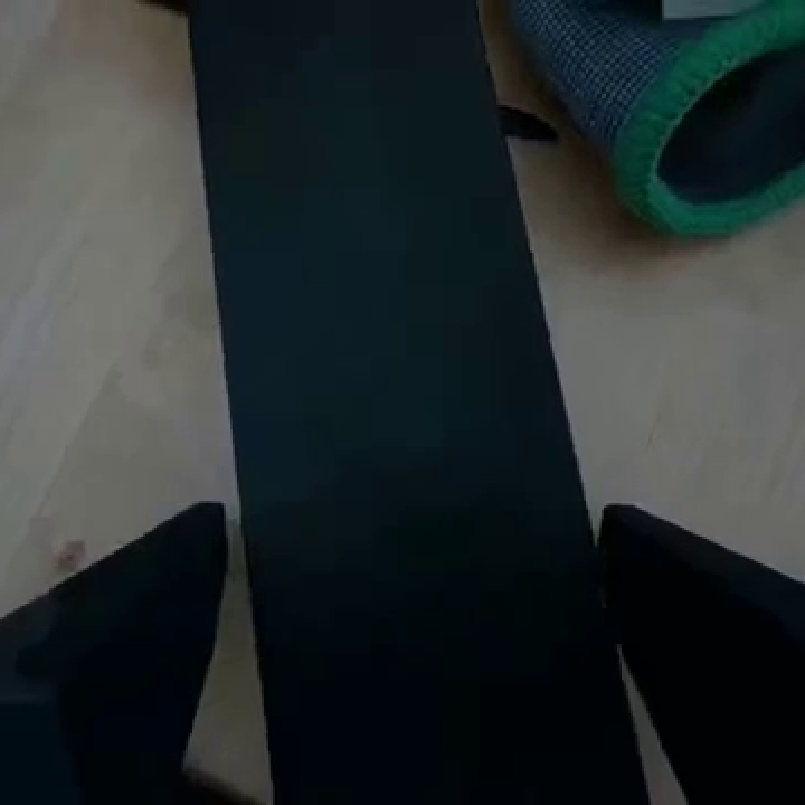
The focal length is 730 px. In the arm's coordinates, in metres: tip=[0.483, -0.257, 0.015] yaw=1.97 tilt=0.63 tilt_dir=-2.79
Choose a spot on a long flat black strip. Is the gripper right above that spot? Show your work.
Long flat black strip: pixel (381, 403)
Going straight down, the gripper lands at: (410, 527)
Error right in the picture ≈ -0.005 m
Error up in the picture ≈ 0.017 m
Picture right, in the arm's axes = (cos(yaw), sin(yaw)) = (cos(1.97), sin(1.97)) = (-0.389, 0.921)
Picture up, in the arm's axes = (-sin(yaw), cos(yaw)) = (-0.921, -0.389)
Move = error right × picture right + error up × picture up = -0.005 × (-0.389, 0.921) + 0.017 × (-0.921, -0.389) = (-0.014, -0.011) m
New position = tip + move = (0.483, -0.257) + (-0.014, -0.011) = (0.469, -0.268) m
Distance to move = √((-0.014)² + (-0.011)²) = 0.018 m
Lined up (within 0.02 m)? 0.018 < 0.02, so yes
